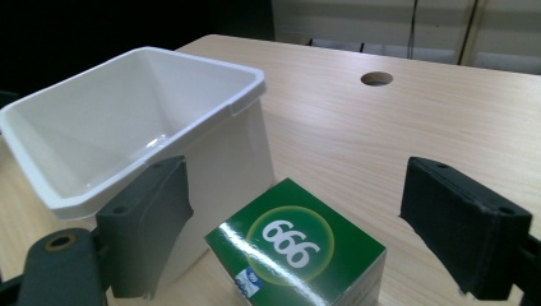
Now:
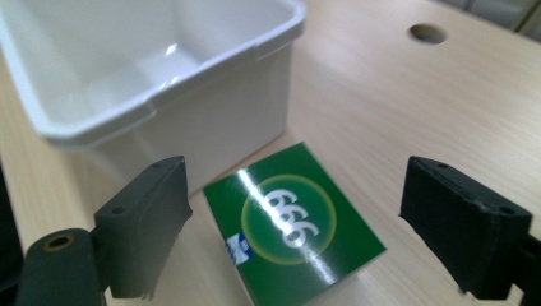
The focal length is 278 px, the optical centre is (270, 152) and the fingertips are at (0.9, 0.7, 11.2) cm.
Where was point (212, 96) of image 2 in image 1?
[200, 154]
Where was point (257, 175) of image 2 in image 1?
[253, 213]
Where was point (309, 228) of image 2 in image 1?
[310, 247]
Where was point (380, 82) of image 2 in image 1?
[348, 123]
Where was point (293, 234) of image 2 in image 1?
[296, 256]
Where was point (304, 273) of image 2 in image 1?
[314, 289]
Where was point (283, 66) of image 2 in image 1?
[257, 119]
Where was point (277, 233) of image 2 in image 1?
[282, 258]
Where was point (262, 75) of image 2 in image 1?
[240, 130]
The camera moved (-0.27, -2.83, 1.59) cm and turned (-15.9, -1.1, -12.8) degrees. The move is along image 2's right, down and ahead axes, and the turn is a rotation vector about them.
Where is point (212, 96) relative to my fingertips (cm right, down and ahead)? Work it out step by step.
Match in image 1: (200, 154)
Lens distortion: small
Corrected for the turn = (200, 154) rotated by (15.9, 1.1, 12.8) degrees = (213, 60)
Parallax in y = 60 - 96 = -36 px
Pixels from centre = 60 - 152 = -92 px
Depth = (focal length * move down - pixels from centre * move ahead) / parallax = (278 * (-2.83) - (-92) * 1.59) / (-36) = (-786.74 - (-146.28)) / (-36) = -640.46 / (-36) = 17.8 cm
Right of the camera = (x - centre x) * depth / focal length = (212 - 270) * 17.8 / 278 = -3.7 cm
Down from the camera = (y - centre y) * depth / focal length = (96 - 152) * 17.8 / 278 = -3.6 cm
From the fingertips = (right, down, depth) - fingertips = (-3.7, -3.6, 17.8) - (0.9, 0.7, 11.2) = (-4.6, -4.3, 6.6) cm
Would closing now pinch that exact spot? no
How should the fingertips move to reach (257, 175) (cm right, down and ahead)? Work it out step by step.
Match in image 1: (253, 213)
Lens distortion: small
Corrected for the turn = (253, 213) rotated by (15.9, 1.1, 12.8) degrees = (254, 131)
Parallax in y = 131 - 175 = -44 px
Pixels from centre = 131 - 152 = -21 px
Depth = (focal length * move down - pixels from centre * move ahead) / parallax = (278 * (-2.83) - (-21) * 1.59) / (-44) = (-786.74 - (-33.39)) / (-44) = -753.35 / (-44) = 17.1 cm
Right of the camera = (x - centre x) * depth / focal length = (257 - 270) * 17.1 / 278 = -0.8 cm
Down from the camera = (y - centre y) * depth / focal length = (175 - 152) * 17.1 / 278 = 1.4 cm
From the fingertips = (right, down, depth) - fingertips = (-0.8, 1.4, 17.1) - (0.9, 0.7, 11.2) = (-1.7, 0.7, 5.9) cm
Would closing now pinch that exact spot? no
